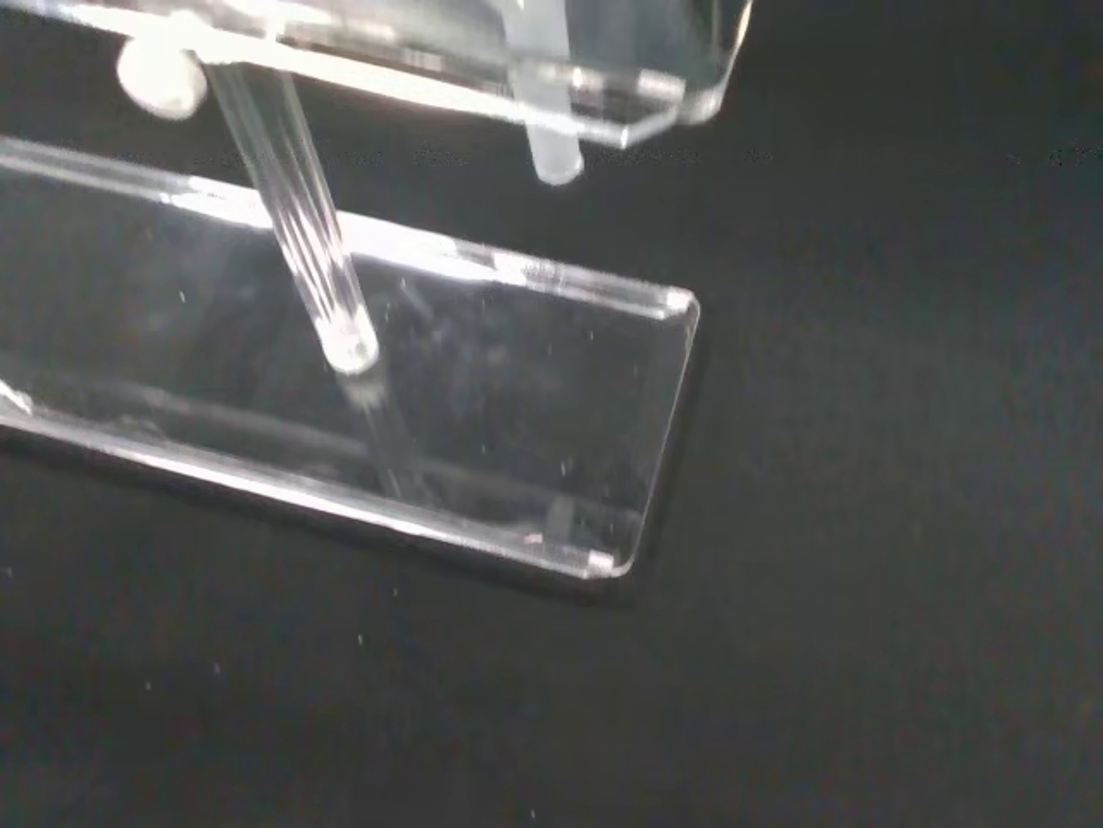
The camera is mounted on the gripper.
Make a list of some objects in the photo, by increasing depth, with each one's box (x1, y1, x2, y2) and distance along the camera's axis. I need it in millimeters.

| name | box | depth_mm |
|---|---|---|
| white ball | [117, 40, 209, 121] | 181 |
| clear plastic tube | [207, 64, 379, 374] | 222 |
| clear acrylic rack | [0, 0, 750, 580] | 329 |

